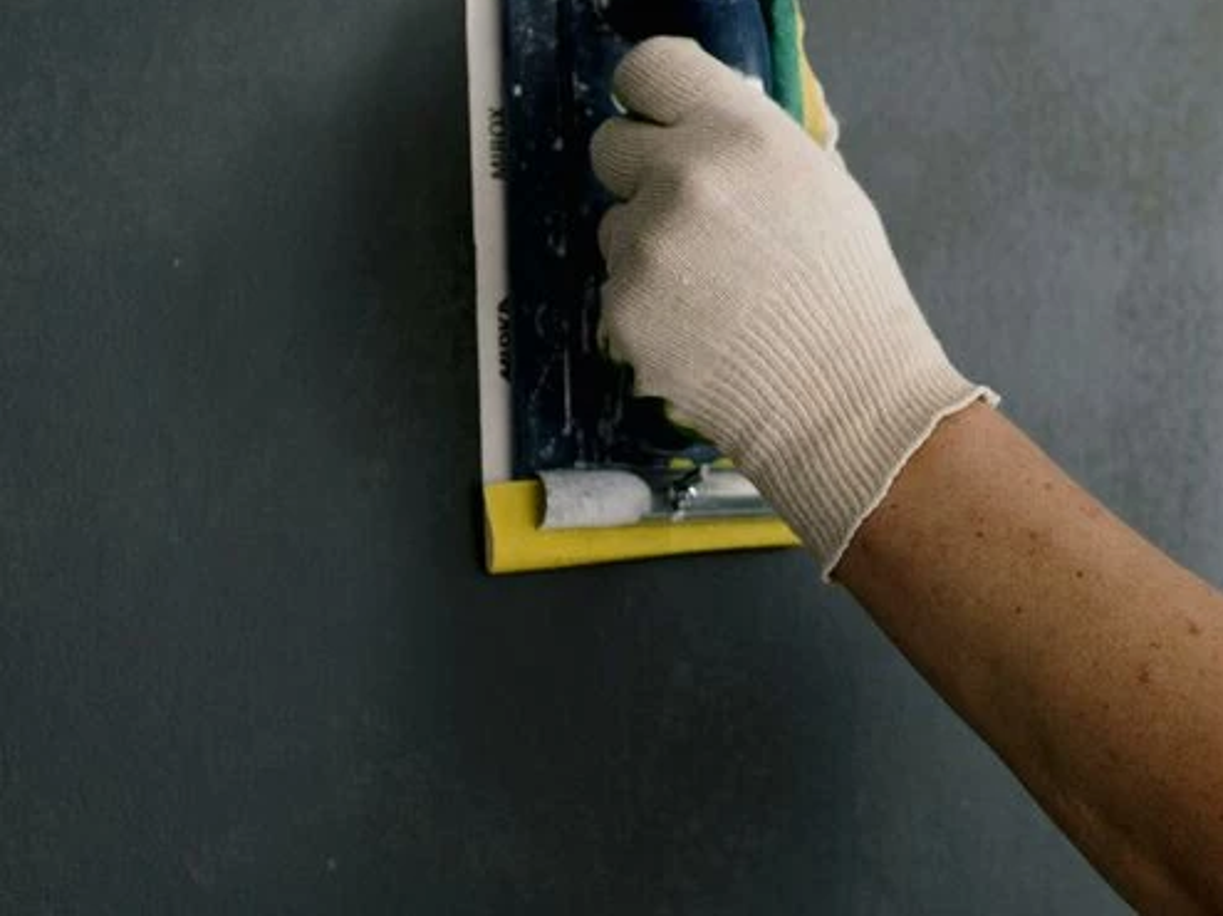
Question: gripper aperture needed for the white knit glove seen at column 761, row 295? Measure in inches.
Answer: 3.3 in

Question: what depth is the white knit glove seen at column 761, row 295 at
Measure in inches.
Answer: 32.1 in

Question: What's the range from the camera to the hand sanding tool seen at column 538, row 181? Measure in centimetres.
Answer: 88.5 cm

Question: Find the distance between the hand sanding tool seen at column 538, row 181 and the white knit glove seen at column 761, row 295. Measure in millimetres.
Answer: 108 mm

